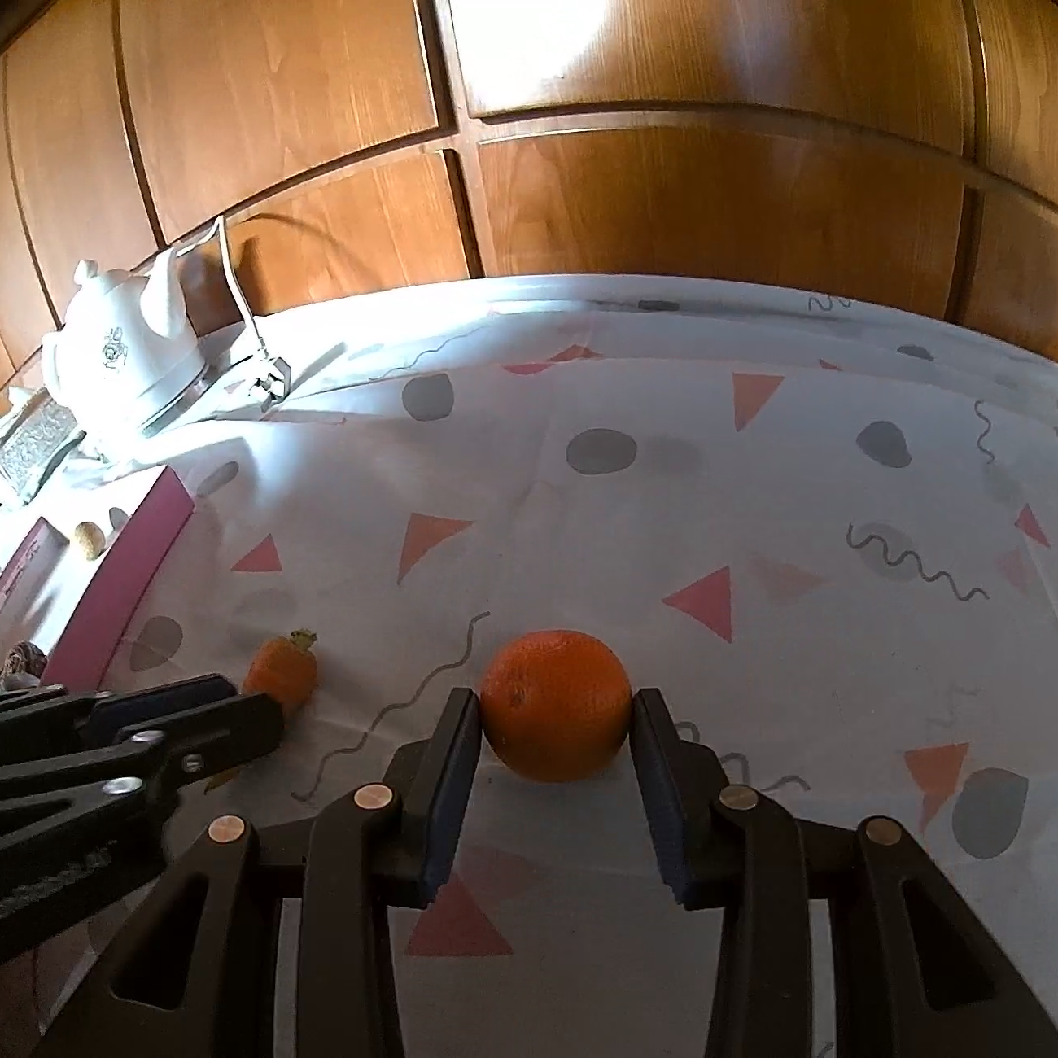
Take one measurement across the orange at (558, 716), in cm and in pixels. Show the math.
True size ≈ 3.6 cm
Endpoints: (547, 631), (568, 781)
Size in the image = √((568 − 547)² + (781 − 631)²) = 151 px
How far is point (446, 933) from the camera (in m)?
0.10
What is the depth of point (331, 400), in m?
0.27
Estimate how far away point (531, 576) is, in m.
0.17
